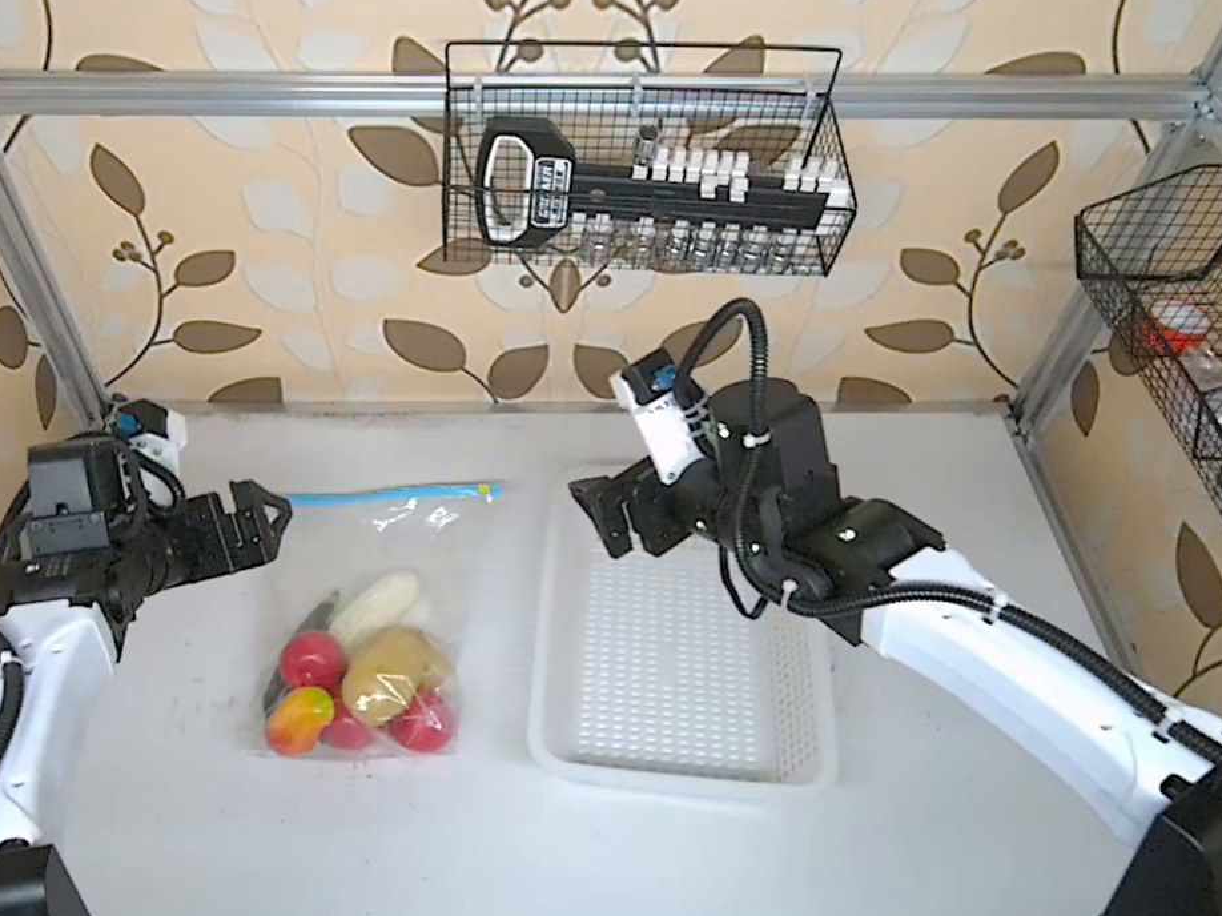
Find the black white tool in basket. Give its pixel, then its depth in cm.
(531, 187), 84.9 cm
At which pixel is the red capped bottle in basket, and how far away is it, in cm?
(1177, 325), 82.1 cm
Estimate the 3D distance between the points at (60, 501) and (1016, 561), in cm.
97.2
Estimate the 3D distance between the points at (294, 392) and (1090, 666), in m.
0.976
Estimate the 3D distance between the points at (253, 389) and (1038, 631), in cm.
96.0
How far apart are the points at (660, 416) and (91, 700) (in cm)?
42.0
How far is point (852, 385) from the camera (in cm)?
123.3
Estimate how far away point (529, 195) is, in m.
0.856
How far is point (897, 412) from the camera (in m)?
1.228
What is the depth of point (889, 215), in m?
1.049
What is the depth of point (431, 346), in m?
1.189
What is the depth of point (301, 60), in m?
0.923
